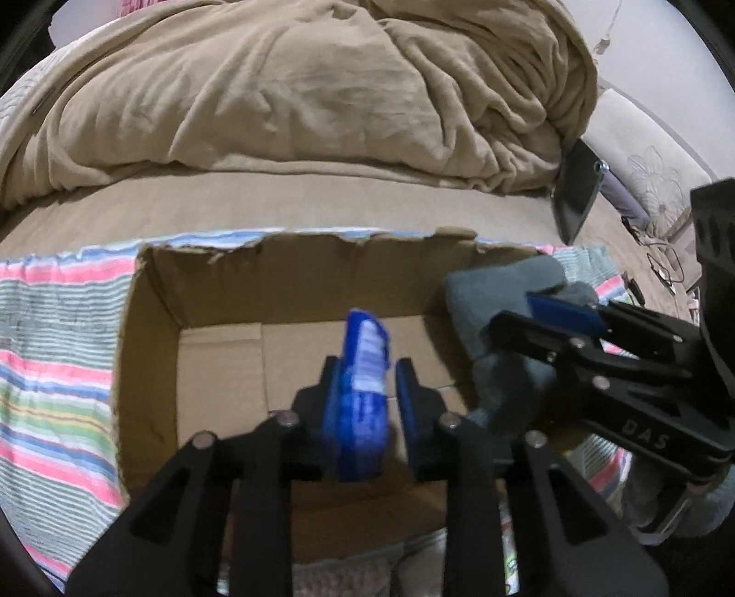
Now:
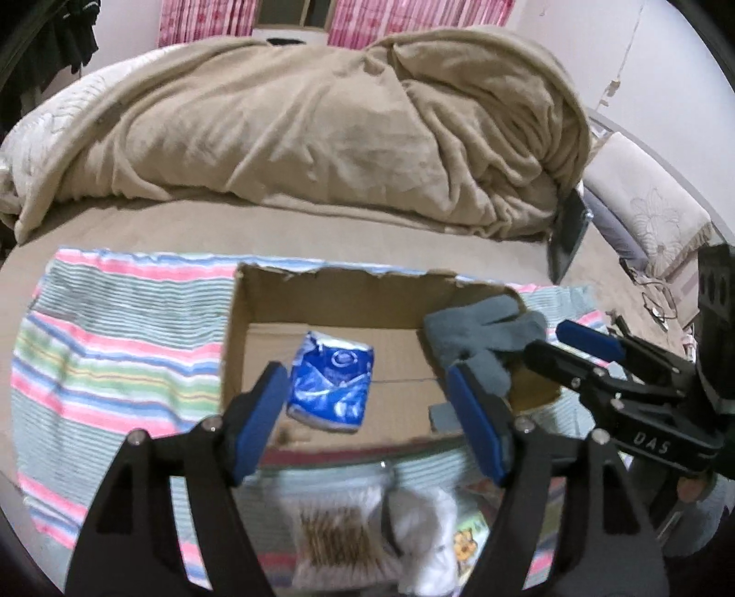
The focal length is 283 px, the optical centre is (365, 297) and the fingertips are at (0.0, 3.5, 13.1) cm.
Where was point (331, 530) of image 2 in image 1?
out of view
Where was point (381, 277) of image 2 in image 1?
[362, 243]
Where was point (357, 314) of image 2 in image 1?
[333, 302]
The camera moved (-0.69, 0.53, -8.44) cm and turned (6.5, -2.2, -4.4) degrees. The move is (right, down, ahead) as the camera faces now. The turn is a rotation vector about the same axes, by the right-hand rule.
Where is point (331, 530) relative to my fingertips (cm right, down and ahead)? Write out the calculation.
In image 1: out of view, so can't triangulate
Depth: about 12.3 cm
Right of the camera: about -2.0 cm
Down from the camera: about 13.7 cm
From the fingertips = (right, down, depth) - fingertips = (-2.0, 13.7, 12.3) - (0.0, 3.5, 13.1) = (-2.0, 10.2, -0.8) cm
If I closed now, would that point be between the fingertips? no
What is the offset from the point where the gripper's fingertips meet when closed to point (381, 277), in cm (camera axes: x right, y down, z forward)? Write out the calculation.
In image 1: (362, 243)
Lens distortion: small
Corrected for the turn = (362, 243) rotated by (-6.5, 2.2, 4.4) degrees = (376, 276)
Disparity in x = 376 - 381 = -5 px, too small to triangulate
Depth: about 21.7 cm
Right of the camera = (x - centre x) * depth / focal length = (381 - 365) * 21.7 / 283 = 1.2 cm
Down from the camera = (y - centre y) * depth / focal length = (277 - 297) * 21.7 / 283 = -1.5 cm
From the fingertips = (right, down, depth) - fingertips = (1.2, -1.5, 21.7) - (0.0, 3.5, 13.1) = (1.2, -5.0, 8.6) cm
If I closed now, would that point be between the fingertips? no
